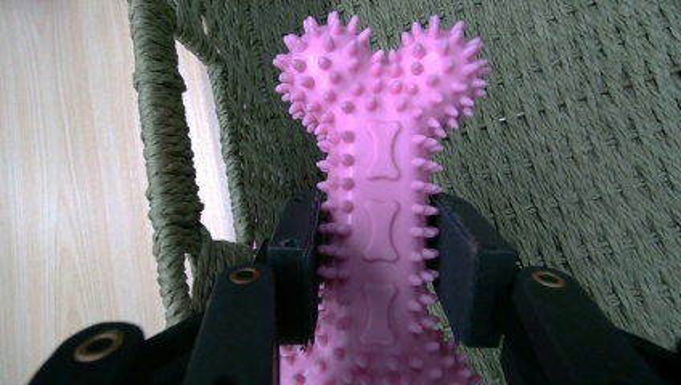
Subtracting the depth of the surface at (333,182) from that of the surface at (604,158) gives 9.7 cm.
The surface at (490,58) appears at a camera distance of 19.6 cm.
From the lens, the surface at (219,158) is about 23.0 cm away.
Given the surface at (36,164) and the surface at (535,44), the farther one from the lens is the surface at (36,164).
